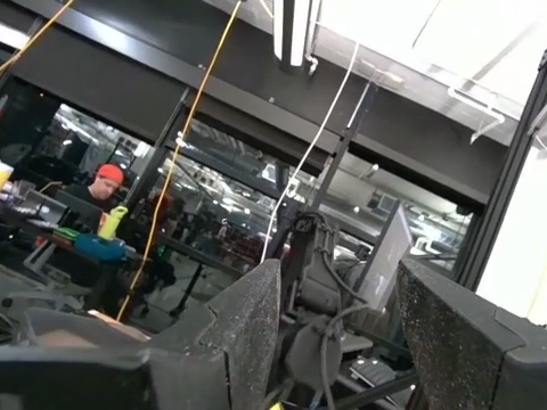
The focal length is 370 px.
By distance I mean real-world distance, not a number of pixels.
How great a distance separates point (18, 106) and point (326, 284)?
3.679 m

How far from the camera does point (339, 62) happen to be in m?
3.560

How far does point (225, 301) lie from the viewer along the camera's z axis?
0.077 meters

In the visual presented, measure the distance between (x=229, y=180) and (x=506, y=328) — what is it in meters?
3.538

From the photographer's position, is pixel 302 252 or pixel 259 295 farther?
pixel 302 252

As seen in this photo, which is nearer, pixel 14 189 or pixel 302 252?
pixel 302 252

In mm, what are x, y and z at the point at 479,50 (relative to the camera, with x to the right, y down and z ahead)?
(1572, -1181, 2690)

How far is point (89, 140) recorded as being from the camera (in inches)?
131.76

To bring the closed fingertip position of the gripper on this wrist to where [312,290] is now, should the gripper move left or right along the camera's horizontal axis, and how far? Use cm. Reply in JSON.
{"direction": "right", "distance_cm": 3.6}

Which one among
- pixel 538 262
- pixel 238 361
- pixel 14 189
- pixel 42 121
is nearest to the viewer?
pixel 238 361

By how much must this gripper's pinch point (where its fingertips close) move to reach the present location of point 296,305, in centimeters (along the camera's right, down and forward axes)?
(1.3, 11.6, 38.8)

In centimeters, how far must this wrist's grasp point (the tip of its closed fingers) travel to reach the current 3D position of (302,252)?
61.0

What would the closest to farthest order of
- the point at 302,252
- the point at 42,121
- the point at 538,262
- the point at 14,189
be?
1. the point at 302,252
2. the point at 14,189
3. the point at 538,262
4. the point at 42,121

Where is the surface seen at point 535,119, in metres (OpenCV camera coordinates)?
(0.581, -0.191, 0.770)

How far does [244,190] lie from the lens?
3.567 metres

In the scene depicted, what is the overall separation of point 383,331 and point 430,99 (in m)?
2.292

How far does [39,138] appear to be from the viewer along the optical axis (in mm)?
3295

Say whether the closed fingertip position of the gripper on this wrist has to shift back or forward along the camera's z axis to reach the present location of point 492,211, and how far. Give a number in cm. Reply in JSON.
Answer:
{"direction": "forward", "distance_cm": 64.9}

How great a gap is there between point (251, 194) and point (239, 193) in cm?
10.8

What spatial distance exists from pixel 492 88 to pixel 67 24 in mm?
3675

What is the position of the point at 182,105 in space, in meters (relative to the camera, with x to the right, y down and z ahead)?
(-0.798, -0.887, 3.363)

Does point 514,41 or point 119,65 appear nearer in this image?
point 514,41

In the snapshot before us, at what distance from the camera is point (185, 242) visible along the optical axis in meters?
3.461

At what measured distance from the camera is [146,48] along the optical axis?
3336 millimetres

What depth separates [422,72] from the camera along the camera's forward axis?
3.166 m

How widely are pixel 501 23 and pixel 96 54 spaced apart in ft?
10.654

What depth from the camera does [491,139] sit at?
356.3 cm
